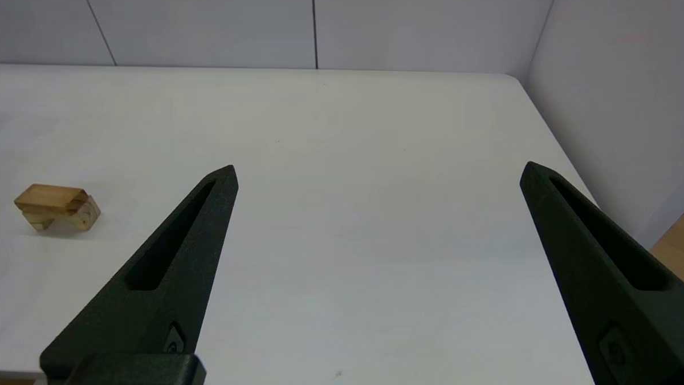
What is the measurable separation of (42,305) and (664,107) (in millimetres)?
705

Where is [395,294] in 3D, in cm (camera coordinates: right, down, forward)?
(5.4, 10.2, 36.9)

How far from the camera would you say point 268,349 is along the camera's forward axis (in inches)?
12.88

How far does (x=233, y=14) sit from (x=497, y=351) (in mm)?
694

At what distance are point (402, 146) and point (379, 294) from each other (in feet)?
0.862

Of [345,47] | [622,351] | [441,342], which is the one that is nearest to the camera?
[622,351]

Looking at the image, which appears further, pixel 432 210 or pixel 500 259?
pixel 432 210

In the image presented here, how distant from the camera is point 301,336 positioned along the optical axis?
13.26 inches

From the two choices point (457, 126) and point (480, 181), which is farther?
point (457, 126)

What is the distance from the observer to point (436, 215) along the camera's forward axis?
17.79 inches

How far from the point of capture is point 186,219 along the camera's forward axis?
3.87 inches

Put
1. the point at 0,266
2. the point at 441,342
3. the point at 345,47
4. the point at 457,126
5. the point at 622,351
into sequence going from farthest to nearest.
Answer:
1. the point at 345,47
2. the point at 457,126
3. the point at 0,266
4. the point at 441,342
5. the point at 622,351

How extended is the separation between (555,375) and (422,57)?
1.981 ft

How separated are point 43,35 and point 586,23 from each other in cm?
99.9

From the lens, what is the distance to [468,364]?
1.040 ft

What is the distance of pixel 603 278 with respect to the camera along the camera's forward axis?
0.083m

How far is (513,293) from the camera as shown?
369mm

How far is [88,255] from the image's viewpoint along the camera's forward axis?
0.406m

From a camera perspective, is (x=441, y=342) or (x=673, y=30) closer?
(x=441, y=342)

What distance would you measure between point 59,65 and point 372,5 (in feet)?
2.203

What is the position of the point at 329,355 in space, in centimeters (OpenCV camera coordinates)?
(-1.1, 14.3, 32.4)

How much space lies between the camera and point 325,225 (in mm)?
439

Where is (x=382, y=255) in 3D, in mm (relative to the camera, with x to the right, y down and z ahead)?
(44, 69, 406)
